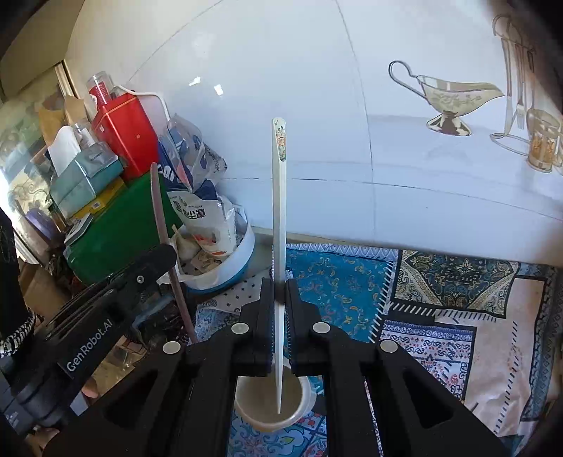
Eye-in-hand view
Prompt: Which is closer: the spot at pixel x=154, y=299, the spot at pixel x=238, y=407?
Response: spot at pixel x=238, y=407

Prompt: How far into the scene is the spot at pixel x=348, y=262, counting from the camera, in metres? Just the number.
Response: 0.378

Prompt: I'd like the distance from the camera to the spot at pixel x=204, y=336. (in metres) Just the number.
Response: 0.346

Prompt: Could you tell me how far apart the spot at pixel x=153, y=88 and the spot at pixel x=238, y=407 really are, in metres? Just the number.
Response: 0.519

Prompt: I want the depth gap: how far behind the spot at pixel x=406, y=158 is the spot at pixel x=153, y=88, in metres? Just the number.
Response: 0.084

